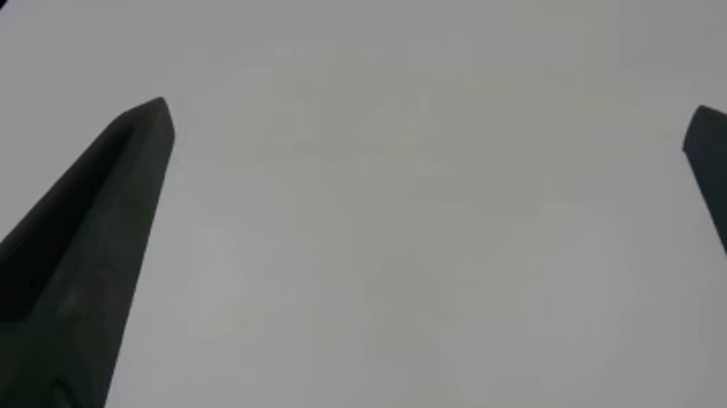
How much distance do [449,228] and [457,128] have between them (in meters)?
0.066

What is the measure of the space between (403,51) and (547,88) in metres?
0.086

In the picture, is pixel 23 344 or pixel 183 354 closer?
pixel 23 344

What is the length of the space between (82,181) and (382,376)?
17.0cm

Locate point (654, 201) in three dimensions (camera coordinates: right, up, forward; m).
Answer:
(0.135, 0.001, 0.302)

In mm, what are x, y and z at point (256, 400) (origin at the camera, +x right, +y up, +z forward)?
(-38, -71, 244)

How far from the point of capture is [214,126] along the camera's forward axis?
0.340m

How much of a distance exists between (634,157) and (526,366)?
0.132 m

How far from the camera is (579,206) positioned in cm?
30.2

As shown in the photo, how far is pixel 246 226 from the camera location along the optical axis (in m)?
0.297

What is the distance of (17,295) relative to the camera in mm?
85

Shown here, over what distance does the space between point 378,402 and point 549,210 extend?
0.393 feet

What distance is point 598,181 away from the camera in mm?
311

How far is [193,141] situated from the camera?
1.094ft

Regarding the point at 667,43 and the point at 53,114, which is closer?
the point at 53,114

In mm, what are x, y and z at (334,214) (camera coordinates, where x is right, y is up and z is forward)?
(-13, -4, 300)

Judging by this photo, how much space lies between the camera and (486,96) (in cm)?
35.4

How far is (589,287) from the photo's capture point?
273mm

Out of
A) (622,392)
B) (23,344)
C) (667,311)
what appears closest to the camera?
(23,344)

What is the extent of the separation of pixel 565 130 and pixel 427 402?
6.45 inches

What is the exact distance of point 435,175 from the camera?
1.036 feet

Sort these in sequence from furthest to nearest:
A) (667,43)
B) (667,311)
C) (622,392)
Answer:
(667,43)
(667,311)
(622,392)

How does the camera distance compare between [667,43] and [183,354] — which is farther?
[667,43]
